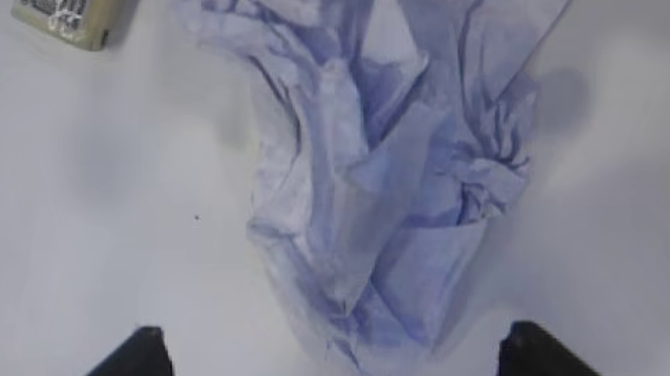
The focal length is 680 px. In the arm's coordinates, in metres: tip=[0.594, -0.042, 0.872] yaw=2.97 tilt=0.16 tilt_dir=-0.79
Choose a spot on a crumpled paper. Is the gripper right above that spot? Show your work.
Crumpled paper: pixel (398, 160)
Where the gripper would land: (343, 284)
Error right in the picture ~ 0.011 m
Error up in the picture ~ 0.027 m
Picture right, in the arm's axes = (cos(yaw), sin(yaw)) = (cos(2.97), sin(2.97)) = (-0.985, 0.171)
Picture up, in the arm's axes = (-sin(yaw), cos(yaw)) = (-0.171, -0.985)
Move = error right * picture right + error up * picture up = 0.011 * (-0.985, 0.171) + 0.027 * (-0.171, -0.985) = (-0.015, -0.025) m
New position = tip + move = (0.594, -0.042) + (-0.015, -0.025) = (0.579, -0.067) m
Length of the move = sqrt((-0.015)**2 + (-0.025)**2) = 0.029 m
Lined up (within 0.02 m)? 0.029 >= 0.02, so no
